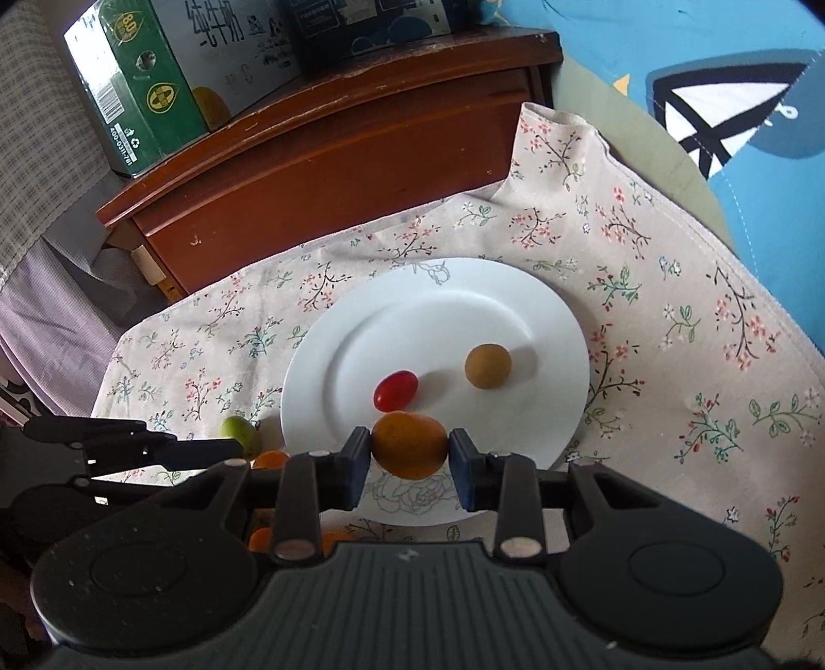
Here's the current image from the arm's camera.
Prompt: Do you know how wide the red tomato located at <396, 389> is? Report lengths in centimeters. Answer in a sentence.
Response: The estimated width of the red tomato located at <396, 389> is 3.1 centimeters.

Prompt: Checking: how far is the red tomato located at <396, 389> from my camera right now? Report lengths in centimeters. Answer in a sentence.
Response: Looking through the camera, the red tomato located at <396, 389> is about 23.3 centimeters away.

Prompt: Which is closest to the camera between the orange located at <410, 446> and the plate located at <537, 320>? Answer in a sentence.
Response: Of the orange located at <410, 446> and the plate located at <537, 320>, the camera is closer to the orange.

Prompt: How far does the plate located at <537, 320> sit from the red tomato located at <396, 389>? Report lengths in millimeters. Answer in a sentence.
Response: The direct distance between the red tomato located at <396, 389> and the plate located at <537, 320> works out to 104 millimeters.

